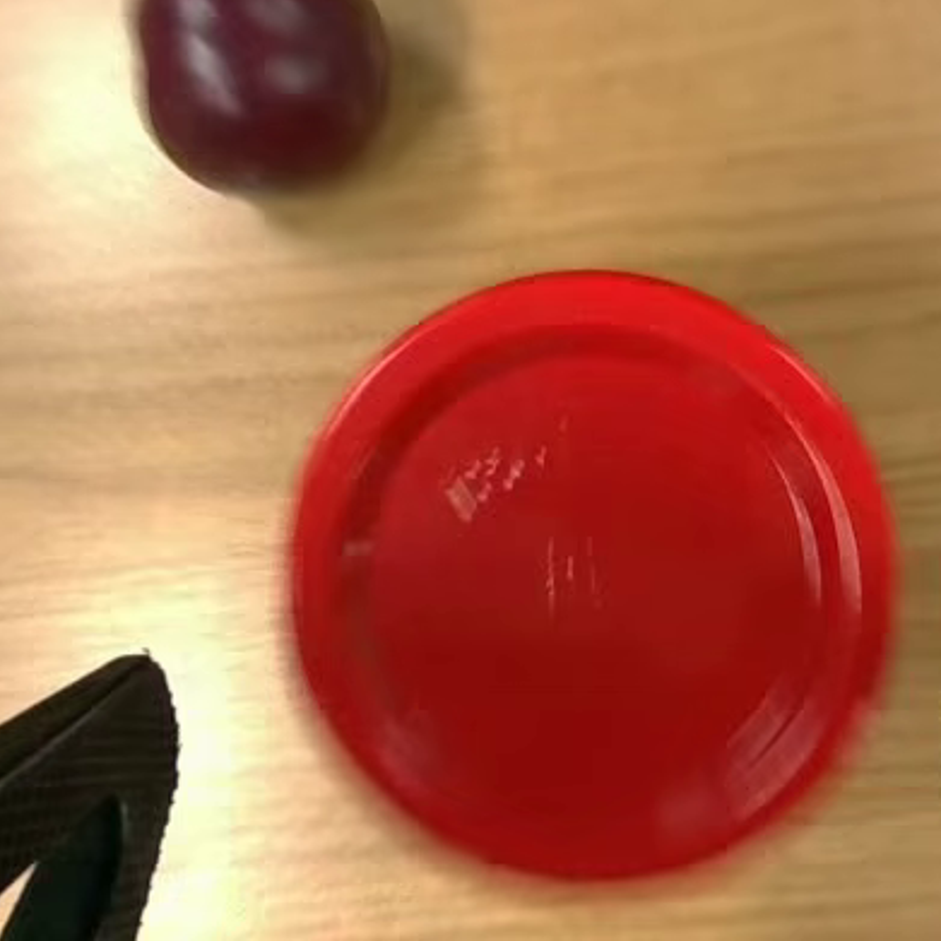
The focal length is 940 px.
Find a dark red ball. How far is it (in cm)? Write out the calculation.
Location: (265, 56)
Endpoints: (144, 75), (385, 45)
Size in pixels = √((385 − 144)² + (75 − 45)²) = 243 px
True size ≈ 4.7 cm
Distance from the camera = focal length × true size / size in pixels = 940 × 4.7 / 243 = 18.2 cm
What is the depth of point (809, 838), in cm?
19.5
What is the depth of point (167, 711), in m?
0.10
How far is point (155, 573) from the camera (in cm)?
20.9
